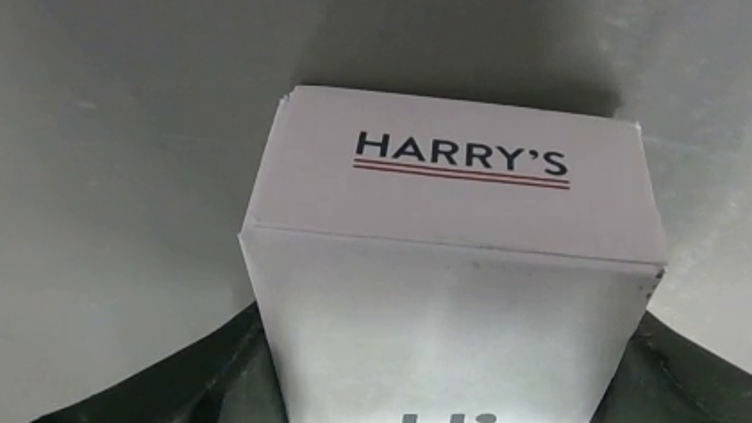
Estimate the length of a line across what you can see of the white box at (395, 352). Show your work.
True size ~ 5.3 cm
Edge pixels: (270, 340), (611, 375)
Size in the image = sqrt((611 - 270)**2 + (375 - 340)**2) = 343 px
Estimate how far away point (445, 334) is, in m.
0.10
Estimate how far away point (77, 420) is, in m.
0.07
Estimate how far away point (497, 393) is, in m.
0.11
